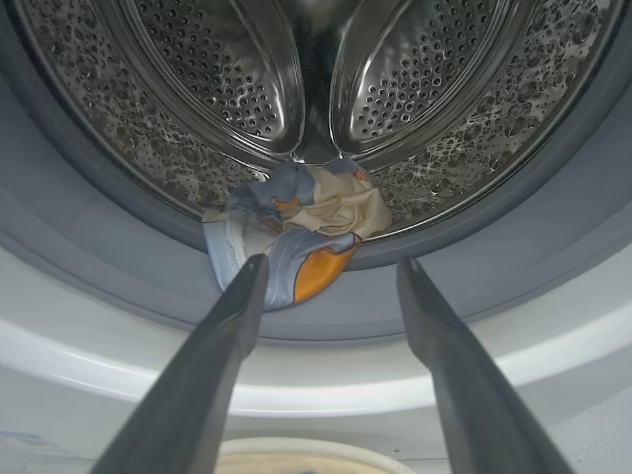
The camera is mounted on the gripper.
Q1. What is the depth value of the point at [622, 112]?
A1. 14.2 centimeters

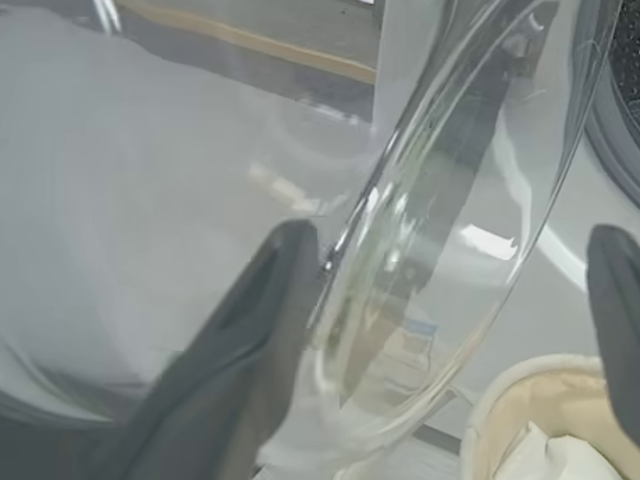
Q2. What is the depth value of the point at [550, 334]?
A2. 58.4 centimeters

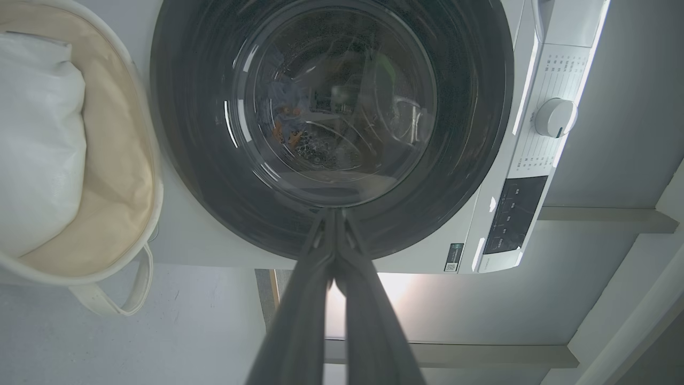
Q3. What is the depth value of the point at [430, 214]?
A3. 43.2 centimeters

